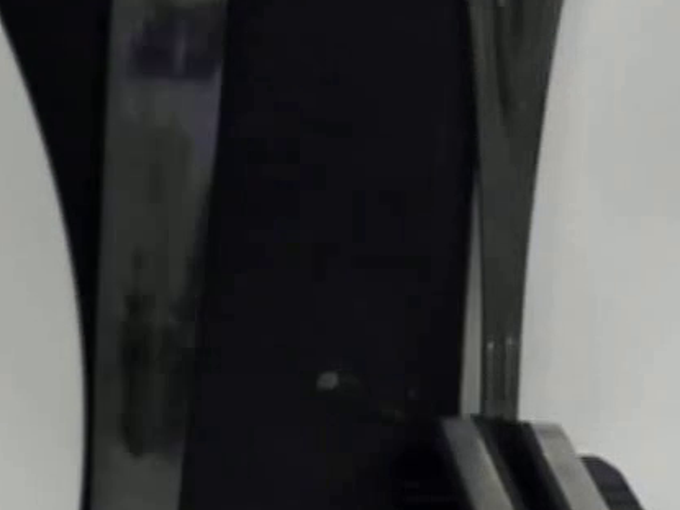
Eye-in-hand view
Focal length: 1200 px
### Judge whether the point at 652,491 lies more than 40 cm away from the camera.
no

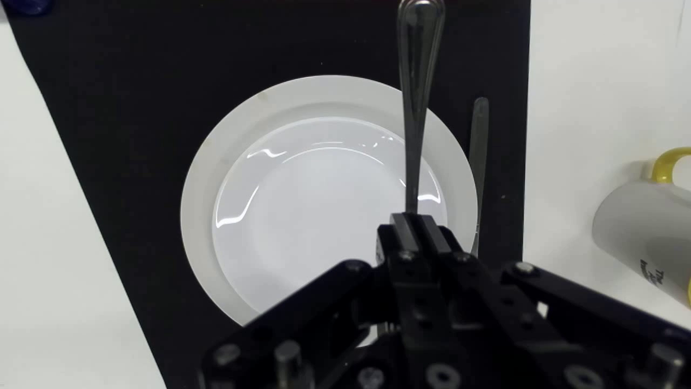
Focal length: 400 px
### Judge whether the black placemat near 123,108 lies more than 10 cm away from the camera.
yes

